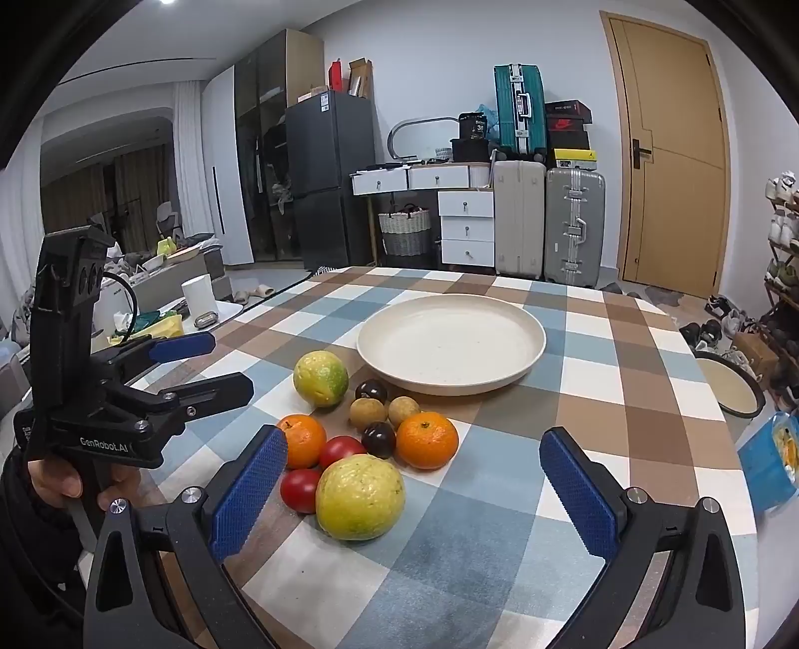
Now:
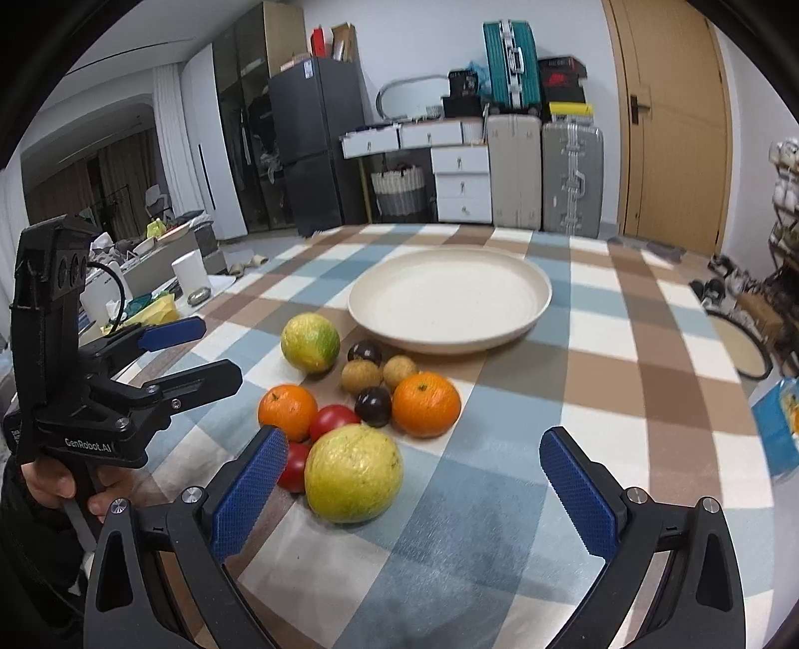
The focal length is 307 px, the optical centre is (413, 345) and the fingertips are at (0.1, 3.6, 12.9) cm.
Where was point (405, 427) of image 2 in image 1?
[407, 460]
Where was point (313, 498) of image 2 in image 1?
[323, 517]
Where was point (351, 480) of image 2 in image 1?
[360, 501]
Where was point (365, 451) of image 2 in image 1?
[373, 476]
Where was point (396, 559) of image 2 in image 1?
[395, 576]
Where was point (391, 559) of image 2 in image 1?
[390, 576]
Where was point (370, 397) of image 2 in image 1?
[376, 432]
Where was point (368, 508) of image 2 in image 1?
[373, 528]
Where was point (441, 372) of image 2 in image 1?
[441, 412]
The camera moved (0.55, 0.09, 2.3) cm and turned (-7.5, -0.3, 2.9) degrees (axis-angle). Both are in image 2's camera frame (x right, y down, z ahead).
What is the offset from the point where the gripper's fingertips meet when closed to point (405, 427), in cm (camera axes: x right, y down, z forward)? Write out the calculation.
Match in image 1: (407, 460)
Lens distortion: too large to triangulate
Depth ≈ 18.7 cm
Right of the camera ≈ -0.5 cm
Down from the camera ≈ 5.2 cm
From the fingertips = (right, down, depth) − fingertips = (-0.5, 5.2, 18.7) − (0.1, 3.6, 12.9) = (-0.6, 1.6, 5.8) cm
Between the fingers? no
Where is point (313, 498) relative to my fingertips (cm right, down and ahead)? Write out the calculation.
Match in image 1: (323, 517)
Lens distortion: too large to triangulate
Depth ≈ 13.1 cm
Right of the camera ≈ -4.9 cm
Down from the camera ≈ 7.5 cm
From the fingertips = (right, down, depth) − fingertips = (-4.9, 7.5, 13.1) − (0.1, 3.6, 12.9) = (-5.0, 3.9, 0.2) cm
Between the fingers? no
